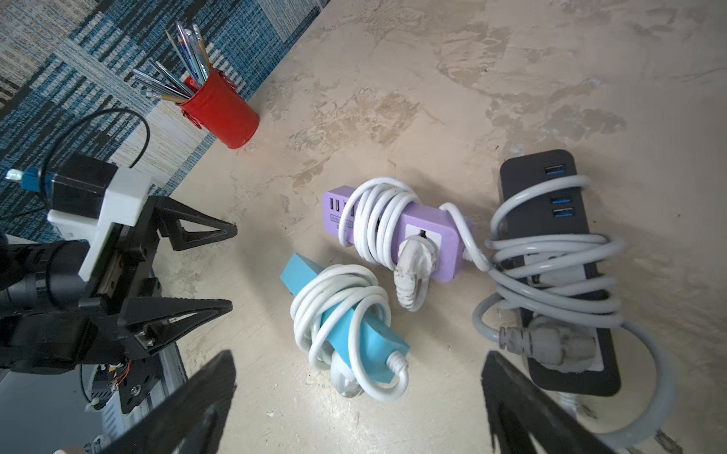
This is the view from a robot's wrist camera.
The approach depth from the fingertips to the purple power strip is about 139 mm.
Taken left-right from the claw, the purple power strip is located 51 mm to the right.
